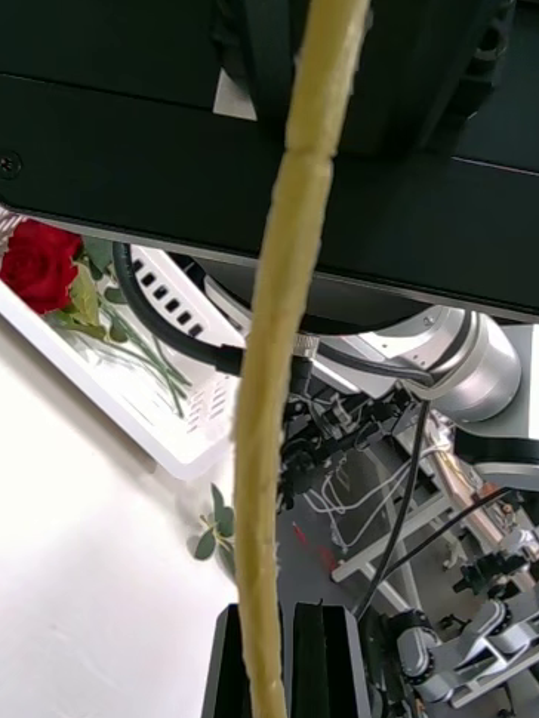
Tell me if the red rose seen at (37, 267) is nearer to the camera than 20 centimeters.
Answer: no
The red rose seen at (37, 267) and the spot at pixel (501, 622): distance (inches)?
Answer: 86.2 inches
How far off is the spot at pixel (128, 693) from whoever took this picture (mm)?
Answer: 440 millimeters
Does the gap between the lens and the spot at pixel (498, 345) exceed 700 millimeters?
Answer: no
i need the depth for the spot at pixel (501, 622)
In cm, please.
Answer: 215.9 centimeters
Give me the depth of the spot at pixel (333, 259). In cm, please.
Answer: 8.5 centimeters
